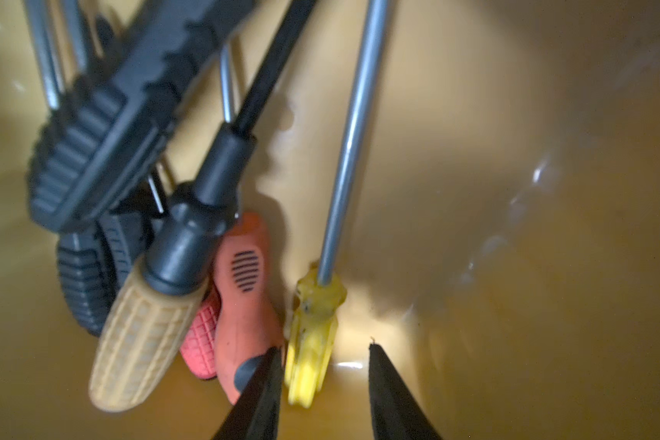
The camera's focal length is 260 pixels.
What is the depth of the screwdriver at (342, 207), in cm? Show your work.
Actual size ~ 13.1 cm
Endpoints: (292, 404), (381, 56)
Size in pixels = sqrt((381 - 292)**2 + (404 - 56)**2) = 359 px
Distance = focal length * actual size / size in pixels = 260 * 13.1 / 359 = 9.5 cm
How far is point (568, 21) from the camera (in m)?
0.07
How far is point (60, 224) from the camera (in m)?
0.07
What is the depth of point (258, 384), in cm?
7.5
